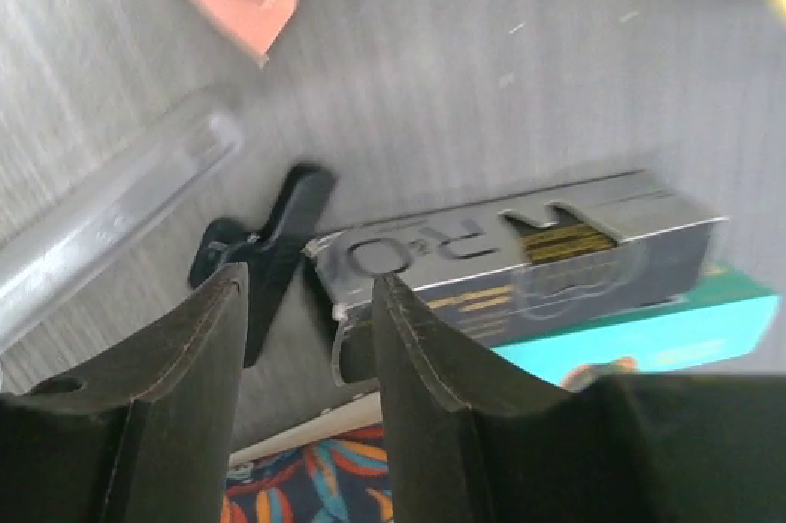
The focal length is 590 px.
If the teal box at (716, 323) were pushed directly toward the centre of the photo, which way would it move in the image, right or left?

left

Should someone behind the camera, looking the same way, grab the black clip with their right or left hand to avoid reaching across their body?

left

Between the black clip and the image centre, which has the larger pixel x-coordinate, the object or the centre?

the centre

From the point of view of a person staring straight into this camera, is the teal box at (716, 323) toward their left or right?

left

